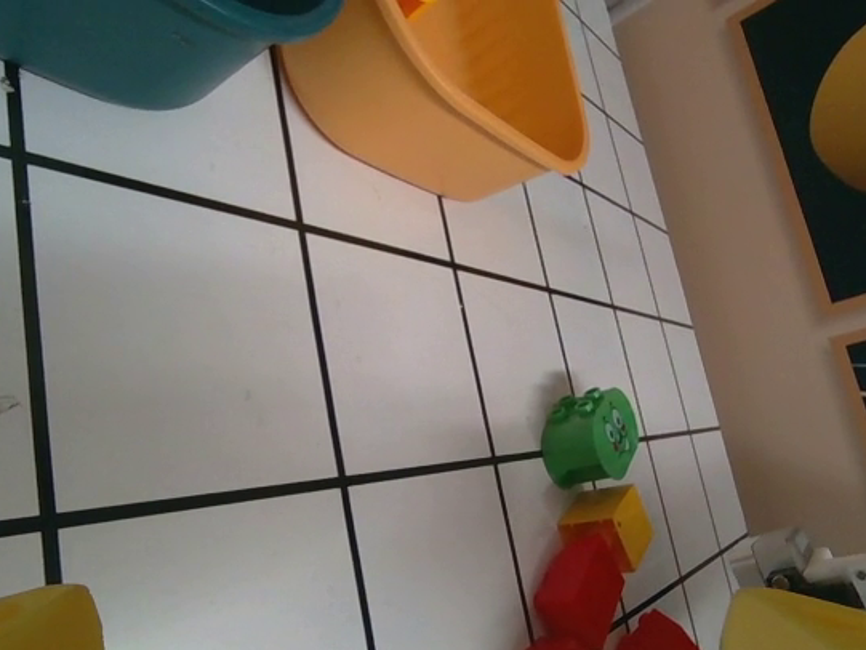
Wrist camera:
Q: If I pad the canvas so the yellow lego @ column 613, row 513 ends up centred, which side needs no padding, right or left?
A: Left.
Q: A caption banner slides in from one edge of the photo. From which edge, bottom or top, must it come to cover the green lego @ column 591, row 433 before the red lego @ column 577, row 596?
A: Top.
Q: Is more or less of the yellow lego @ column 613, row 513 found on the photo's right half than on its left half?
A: More.
